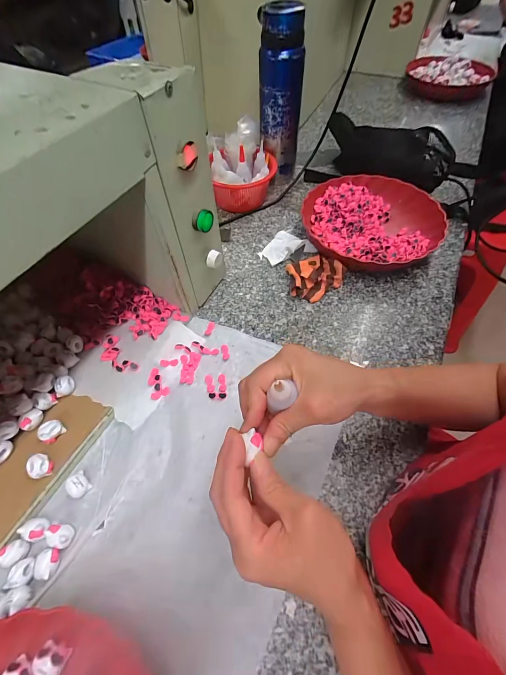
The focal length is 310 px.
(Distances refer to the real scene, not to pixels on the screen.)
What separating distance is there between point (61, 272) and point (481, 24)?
81.11 inches

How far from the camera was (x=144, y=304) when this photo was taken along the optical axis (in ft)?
1.53

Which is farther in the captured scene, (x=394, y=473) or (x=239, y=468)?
(x=394, y=473)

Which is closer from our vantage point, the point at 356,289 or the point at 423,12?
the point at 356,289

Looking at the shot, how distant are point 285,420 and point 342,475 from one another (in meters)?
0.17

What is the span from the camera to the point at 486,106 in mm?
882

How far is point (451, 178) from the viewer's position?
0.64 meters

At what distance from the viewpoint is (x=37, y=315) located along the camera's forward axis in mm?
457

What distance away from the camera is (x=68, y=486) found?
341 mm

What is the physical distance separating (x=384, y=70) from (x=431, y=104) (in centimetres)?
31.3

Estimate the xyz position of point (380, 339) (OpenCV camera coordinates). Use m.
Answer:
(0.191, 0.004, 0.457)

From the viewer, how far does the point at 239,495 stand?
20.6 centimetres

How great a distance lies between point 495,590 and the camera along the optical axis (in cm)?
16.2

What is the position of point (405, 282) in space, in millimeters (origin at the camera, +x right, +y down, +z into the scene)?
(259, -93, 519)

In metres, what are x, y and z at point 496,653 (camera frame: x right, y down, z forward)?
(0.116, 0.151, 0.146)

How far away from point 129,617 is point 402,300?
52.5 cm

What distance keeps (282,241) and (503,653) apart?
54.7 centimetres

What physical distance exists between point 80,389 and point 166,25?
0.74 meters

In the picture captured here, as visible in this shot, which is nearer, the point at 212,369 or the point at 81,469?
the point at 81,469

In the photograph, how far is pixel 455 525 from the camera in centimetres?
21.6

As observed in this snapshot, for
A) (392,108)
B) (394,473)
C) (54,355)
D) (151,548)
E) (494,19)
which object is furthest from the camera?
(494,19)

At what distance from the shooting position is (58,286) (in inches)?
19.55

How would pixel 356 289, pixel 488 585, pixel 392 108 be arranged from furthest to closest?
pixel 392 108
pixel 356 289
pixel 488 585
